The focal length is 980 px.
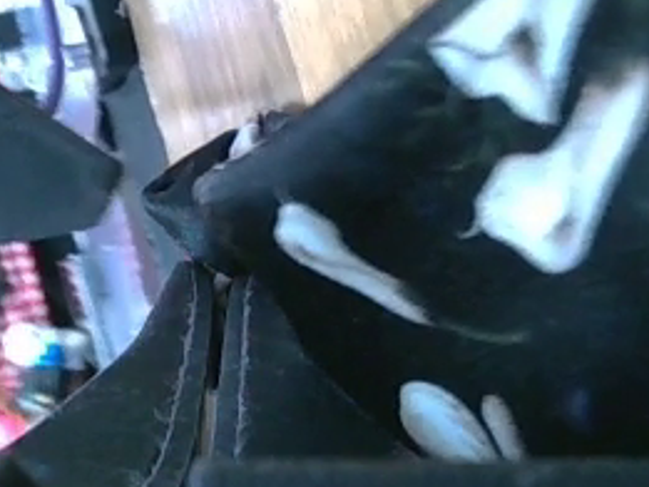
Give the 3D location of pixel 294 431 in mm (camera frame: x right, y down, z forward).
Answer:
(-3, 16, 85)

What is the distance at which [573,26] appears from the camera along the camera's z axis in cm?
6.3

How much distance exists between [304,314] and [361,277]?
0.054ft

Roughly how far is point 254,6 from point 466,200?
67 millimetres

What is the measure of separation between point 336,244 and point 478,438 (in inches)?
0.96

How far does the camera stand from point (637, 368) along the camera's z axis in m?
0.067

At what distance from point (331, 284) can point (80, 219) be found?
7.8 cm

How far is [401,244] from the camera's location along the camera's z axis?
9.2 cm

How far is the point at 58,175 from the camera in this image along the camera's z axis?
16.8 centimetres

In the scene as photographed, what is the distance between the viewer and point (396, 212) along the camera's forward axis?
0.300 ft

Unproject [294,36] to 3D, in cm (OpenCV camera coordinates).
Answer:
(-0.4, -2.7, 12.3)

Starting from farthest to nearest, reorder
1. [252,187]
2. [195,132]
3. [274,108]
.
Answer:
[195,132] → [274,108] → [252,187]

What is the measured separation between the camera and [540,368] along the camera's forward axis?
0.079 metres

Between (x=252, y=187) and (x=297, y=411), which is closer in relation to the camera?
(x=297, y=411)

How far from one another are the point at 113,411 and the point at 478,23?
0.047 metres

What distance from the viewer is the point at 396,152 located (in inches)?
3.50

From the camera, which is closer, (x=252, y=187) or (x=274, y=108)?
(x=252, y=187)

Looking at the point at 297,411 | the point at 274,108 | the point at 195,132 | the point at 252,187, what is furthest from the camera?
the point at 195,132

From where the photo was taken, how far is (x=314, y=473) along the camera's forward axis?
0.034m

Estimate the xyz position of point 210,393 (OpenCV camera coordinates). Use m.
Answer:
(-0.011, 0.014, 0.096)

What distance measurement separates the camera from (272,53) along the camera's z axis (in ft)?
0.444

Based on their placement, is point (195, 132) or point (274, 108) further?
point (195, 132)

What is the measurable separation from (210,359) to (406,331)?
0.022 metres
